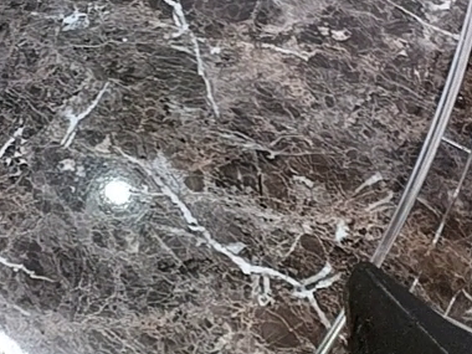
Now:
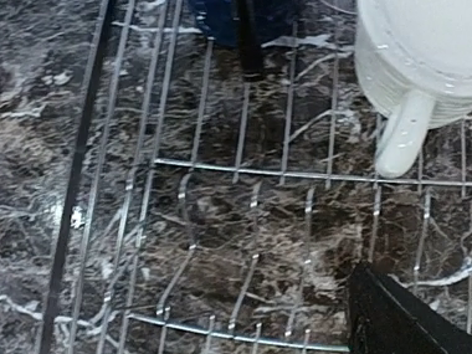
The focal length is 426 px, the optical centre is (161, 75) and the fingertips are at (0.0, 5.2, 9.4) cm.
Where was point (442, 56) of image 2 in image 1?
out of view
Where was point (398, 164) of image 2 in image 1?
out of view
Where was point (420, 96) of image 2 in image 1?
out of view
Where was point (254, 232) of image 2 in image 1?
out of view
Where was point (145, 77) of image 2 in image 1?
[423, 65]
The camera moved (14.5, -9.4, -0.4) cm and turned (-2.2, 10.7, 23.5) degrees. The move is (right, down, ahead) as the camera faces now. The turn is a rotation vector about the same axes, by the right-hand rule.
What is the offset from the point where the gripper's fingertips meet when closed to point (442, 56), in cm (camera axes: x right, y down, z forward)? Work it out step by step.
In image 1: out of view, so can't triangulate
Estimated depth ≈ 17.0 cm
Right of the camera ≈ 13.2 cm
Down from the camera ≈ -0.9 cm
From the fingertips = (right, down, depth) - fingertips = (13.2, -0.9, 17.0) - (0.0, 5.2, 9.4) = (13.2, -6.1, 7.6) cm
Would the fingertips close on that exact spot? no
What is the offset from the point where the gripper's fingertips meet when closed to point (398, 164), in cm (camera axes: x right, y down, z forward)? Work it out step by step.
In image 1: out of view, so can't triangulate
Estimated depth ≈ 18.0 cm
Right of the camera ≈ 11.3 cm
Down from the camera ≈ 4.3 cm
From the fingertips = (right, down, depth) - fingertips = (11.3, 4.3, 18.0) - (0.0, 5.2, 9.4) = (11.3, -0.9, 8.6) cm
Would the fingertips close on that exact spot? no
